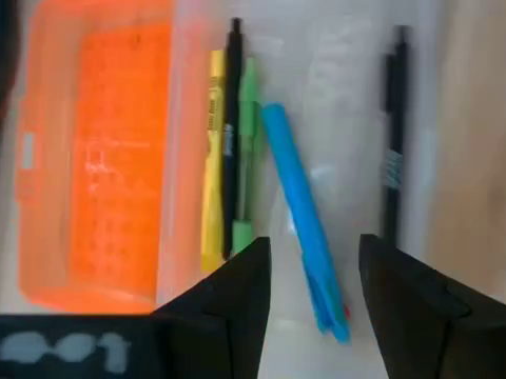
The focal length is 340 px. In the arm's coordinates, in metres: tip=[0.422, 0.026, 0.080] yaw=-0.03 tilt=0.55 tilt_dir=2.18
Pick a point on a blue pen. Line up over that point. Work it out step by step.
Blue pen: at (318, 264)
Where the gripper would land: (358, 240)
Error right in the picture ≈ -0.019 m
Error up in the picture ≈ -0.013 m
Picture right, in the arm's axes = (cos(yaw), sin(yaw)) = (cos(-0.03), sin(-0.03)) = (1.000, -0.030)
Picture up, in the arm's axes = (-sin(yaw), cos(yaw)) = (0.030, 1.000)
Move = error right × picture right + error up × picture up = -0.019 × (1.000, -0.030) + (-0.013) × (0.030, 1.000) = (-0.019, -0.012) m
Goal = tip + move = (0.422, 0.026) + (-0.019, -0.012) = (0.403, 0.014) m
Distance to move = √((-0.019)² + (-0.012)²) = 0.022 m
Already lined up (within 0.02 m)? 0.022 ≥ 0.02, so no
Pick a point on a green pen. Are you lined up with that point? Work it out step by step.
Green pen: at (244, 233)
Where the gripper would land: (358, 240)
Error right in the picture ≈ -0.062 m
Error up in the picture ≈ 0.004 m
Picture right, in the arm's axes = (cos(yaw), sin(yaw)) = (cos(-0.03), sin(-0.03)) = (1.000, -0.030)
Picture up, in the arm's axes = (-sin(yaw), cos(yaw)) = (0.030, 1.000)
Move = error right × picture right + error up × picture up = -0.062 × (1.000, -0.030) + 0.004 × (0.030, 1.000) = (-0.062, 0.006) m
Goal = tip + move = (0.422, 0.026) + (-0.062, 0.006) = (0.360, 0.032) m
Distance to move = √((-0.062)² + 0.006²) = 0.062 m
Lined up (within 0.02 m)? 0.062 ≥ 0.02, so no
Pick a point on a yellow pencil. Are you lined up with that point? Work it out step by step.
Yellow pencil: at (213, 220)
Where the gripper would land: (358, 240)
Error right in the picture ≈ -0.080 m
Error up in the picture ≈ 0.012 m
Picture right, in the arm's axes = (cos(yaw), sin(yaw)) = (cos(-0.03), sin(-0.03)) = (1.000, -0.030)
Picture up, in the arm's axes = (-sin(yaw), cos(yaw)) = (0.030, 1.000)
Move = error right × picture right + error up × picture up = -0.080 × (1.000, -0.030) + 0.012 × (0.030, 1.000) = (-0.080, 0.014) m
Goal = tip + move = (0.422, 0.026) + (-0.080, 0.014) = (0.342, 0.040) m
Distance to move = √((-0.080)² + 0.014²) = 0.081 m
Lined up (within 0.02 m)? 0.081 ≥ 0.02, so no
